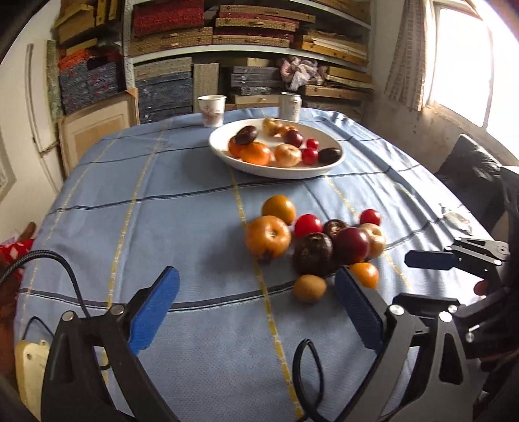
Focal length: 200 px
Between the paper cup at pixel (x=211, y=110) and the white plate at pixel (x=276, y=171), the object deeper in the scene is the paper cup.
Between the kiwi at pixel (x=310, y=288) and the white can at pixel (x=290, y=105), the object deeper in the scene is the white can.
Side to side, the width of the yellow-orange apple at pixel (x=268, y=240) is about 4.4 centimeters.
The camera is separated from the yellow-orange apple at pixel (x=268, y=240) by 18.2 centimeters.
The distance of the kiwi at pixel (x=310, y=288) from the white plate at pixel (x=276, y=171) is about 16.9 centimeters.
